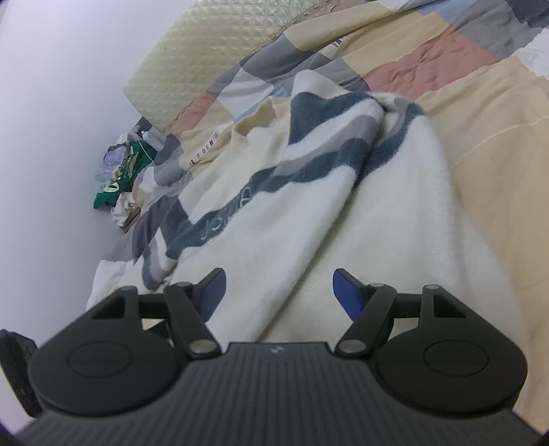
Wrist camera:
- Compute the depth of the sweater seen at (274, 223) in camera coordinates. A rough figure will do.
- 29 cm
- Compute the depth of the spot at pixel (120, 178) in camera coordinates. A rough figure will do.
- 121 cm
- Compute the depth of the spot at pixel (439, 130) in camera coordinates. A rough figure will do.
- 23 cm
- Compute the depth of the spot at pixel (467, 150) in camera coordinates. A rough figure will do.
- 19 cm
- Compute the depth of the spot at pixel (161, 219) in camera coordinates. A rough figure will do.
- 67 cm
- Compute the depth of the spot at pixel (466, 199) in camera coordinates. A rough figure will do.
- 17 cm
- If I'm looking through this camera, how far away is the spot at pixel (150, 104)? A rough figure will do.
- 114 cm
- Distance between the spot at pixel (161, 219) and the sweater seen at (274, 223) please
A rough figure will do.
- 50 cm
